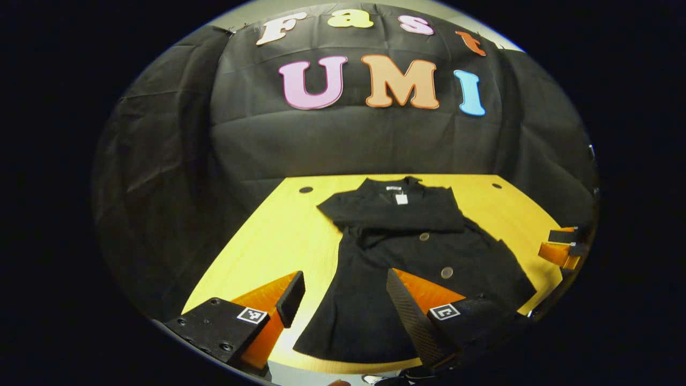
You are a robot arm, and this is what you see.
Where in the image can you see a yellow desk?
column 278, row 236

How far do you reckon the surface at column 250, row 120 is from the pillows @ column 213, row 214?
I can't tell, because I don't see any pillows.

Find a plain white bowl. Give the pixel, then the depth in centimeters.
The camera can't see the plain white bowl from here.

Do you think the surface at column 388, row 305 or the surface at column 440, row 195 is closer to the camera?
Should be the surface at column 388, row 305.

